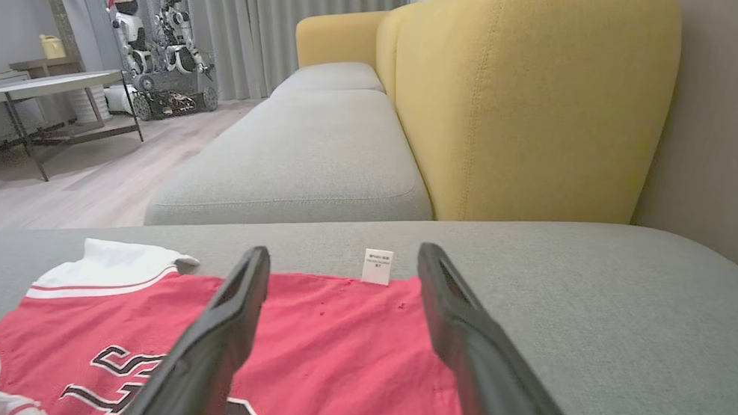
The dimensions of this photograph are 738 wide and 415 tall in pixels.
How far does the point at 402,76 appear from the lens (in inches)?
51.06

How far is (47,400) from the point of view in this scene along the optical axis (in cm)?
23.9

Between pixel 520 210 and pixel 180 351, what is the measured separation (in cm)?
61.6

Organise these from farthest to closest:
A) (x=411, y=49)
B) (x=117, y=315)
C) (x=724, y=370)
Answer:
1. (x=411, y=49)
2. (x=117, y=315)
3. (x=724, y=370)

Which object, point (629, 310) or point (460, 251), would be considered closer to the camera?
point (629, 310)

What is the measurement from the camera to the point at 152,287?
1.099 ft

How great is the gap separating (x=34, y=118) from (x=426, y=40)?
288.1cm

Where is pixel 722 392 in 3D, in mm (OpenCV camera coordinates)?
(247, 129, 257)

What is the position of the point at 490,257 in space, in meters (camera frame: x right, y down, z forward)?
(0.132, 0.055, 0.410)

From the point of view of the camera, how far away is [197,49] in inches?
125.31

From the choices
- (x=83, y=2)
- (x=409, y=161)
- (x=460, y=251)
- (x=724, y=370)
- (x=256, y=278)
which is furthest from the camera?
(x=83, y=2)

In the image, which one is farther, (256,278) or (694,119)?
(694,119)

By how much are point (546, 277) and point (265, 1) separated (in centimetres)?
381.7

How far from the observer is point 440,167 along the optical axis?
0.686 metres

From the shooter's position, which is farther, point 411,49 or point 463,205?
point 411,49

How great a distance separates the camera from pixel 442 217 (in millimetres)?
703

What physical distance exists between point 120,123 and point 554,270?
3518mm

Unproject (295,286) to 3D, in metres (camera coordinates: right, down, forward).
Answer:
(-0.068, 0.073, 0.333)

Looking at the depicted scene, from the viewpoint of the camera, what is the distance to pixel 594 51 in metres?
0.521

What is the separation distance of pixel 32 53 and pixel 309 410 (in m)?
3.810

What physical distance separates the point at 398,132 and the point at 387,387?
33.42 inches

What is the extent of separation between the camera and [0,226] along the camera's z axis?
1336mm

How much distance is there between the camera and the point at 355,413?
0.233 meters
